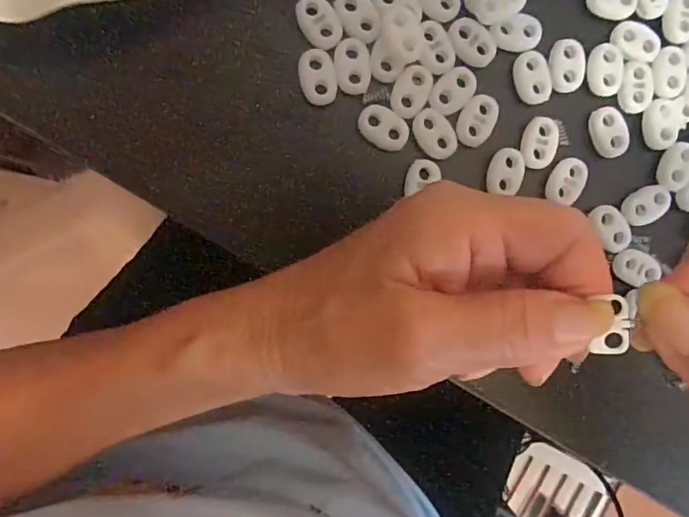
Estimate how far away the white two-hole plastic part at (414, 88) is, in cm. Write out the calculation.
Opposite edges: (425, 68), (397, 114)
Actual size ≈ 2.3 cm
Size in the image = √((425 - 397)² + (114 - 68)²) = 54 px
Focal length ≈ 490 px
Depth = focal length × actual size / size in the image = 490 × 2.3 / 54 = 20.9 cm
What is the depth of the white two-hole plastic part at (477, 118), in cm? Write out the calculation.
Opposite edges: (488, 95), (465, 146)
Actual size ≈ 2.4 cm
Size in the image = √((488 - 465)² + (146 - 95)²) = 56 px
Depth = focal length × actual size / size in the image = 490 × 2.4 / 56 = 21.0 cm
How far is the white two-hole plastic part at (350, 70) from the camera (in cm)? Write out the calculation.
Opposite edges: (349, 38), (354, 95)
Actual size ≈ 2.4 cm
Size in the image = √((354 - 349)² + (95 - 38)²) = 57 px
Depth = focal length × actual size / size in the image = 490 × 2.4 / 57 = 20.6 cm
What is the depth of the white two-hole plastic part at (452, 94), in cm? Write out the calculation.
Opposite edges: (470, 70), (435, 110)
Actual size ≈ 2.3 cm
Size in the image = √((470 - 435)² + (110 - 70)²) = 53 px
Depth = focal length × actual size / size in the image = 490 × 2.3 / 53 = 21.3 cm
